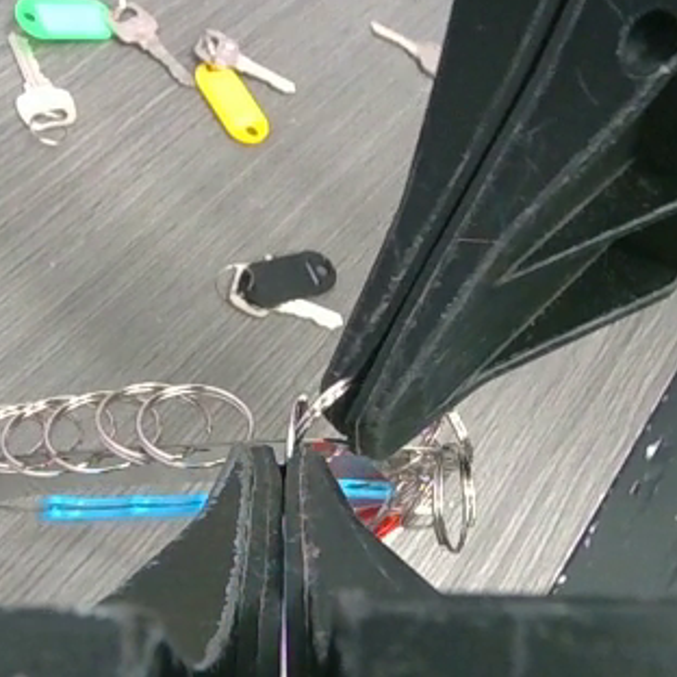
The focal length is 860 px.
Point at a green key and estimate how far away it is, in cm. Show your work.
Pixel: (46, 16)
Opposite edges: (16, 18), (107, 18)
Apparent size = 107 − 16 = 91 px
Physical size ≈ 4.1 cm
Depth = focal length × physical size / apparent size = 860 × 4.1 / 91 = 38.7 cm
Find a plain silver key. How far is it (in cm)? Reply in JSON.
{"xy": [215, 46], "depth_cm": 41.7}
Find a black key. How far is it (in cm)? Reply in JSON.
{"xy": [291, 276], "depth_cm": 38.2}
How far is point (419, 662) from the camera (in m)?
0.033
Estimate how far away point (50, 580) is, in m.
0.302
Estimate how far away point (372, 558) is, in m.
0.092
